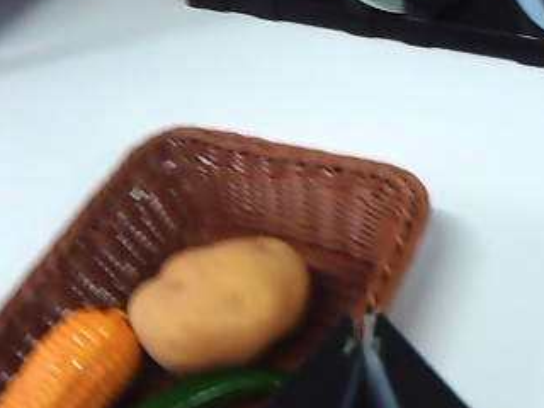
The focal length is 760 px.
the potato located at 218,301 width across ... 6.3 cm
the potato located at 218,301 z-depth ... 37.5 cm
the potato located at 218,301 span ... 9.2 cm
